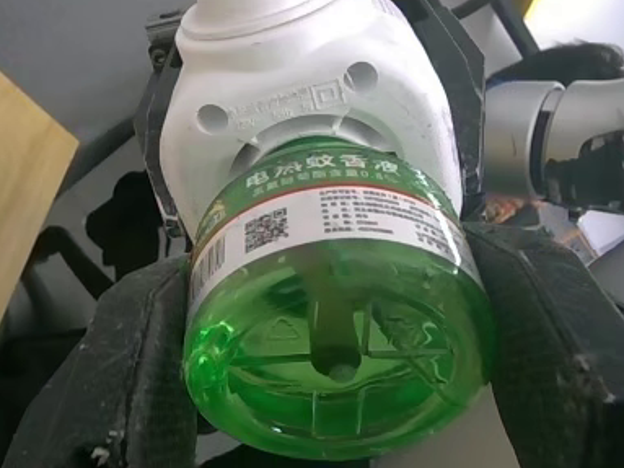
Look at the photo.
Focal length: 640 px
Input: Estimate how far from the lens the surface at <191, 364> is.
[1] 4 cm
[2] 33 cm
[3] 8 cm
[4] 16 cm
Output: [3] 8 cm
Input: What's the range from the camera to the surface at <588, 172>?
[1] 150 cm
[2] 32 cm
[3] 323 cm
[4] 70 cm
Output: [2] 32 cm
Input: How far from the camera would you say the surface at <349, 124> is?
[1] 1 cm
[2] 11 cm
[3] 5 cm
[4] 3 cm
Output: [2] 11 cm
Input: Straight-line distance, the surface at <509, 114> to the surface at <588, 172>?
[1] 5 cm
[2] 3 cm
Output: [1] 5 cm
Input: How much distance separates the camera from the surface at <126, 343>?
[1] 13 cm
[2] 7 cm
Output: [2] 7 cm
